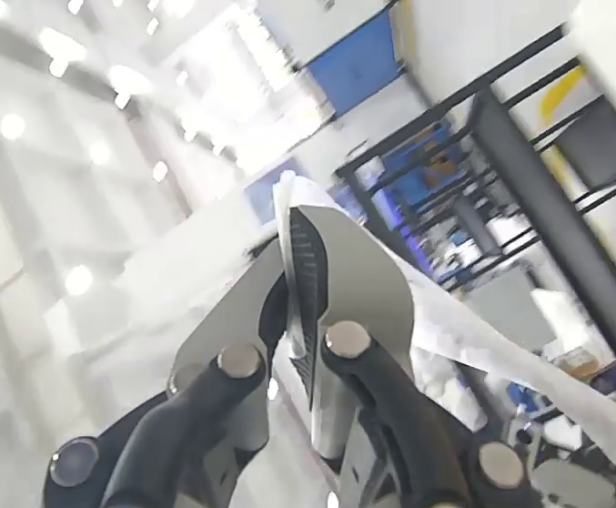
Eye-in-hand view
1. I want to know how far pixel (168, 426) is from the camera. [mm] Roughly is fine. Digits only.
74
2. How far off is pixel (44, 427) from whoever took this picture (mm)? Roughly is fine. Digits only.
2936
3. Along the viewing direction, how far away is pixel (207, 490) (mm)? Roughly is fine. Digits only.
77
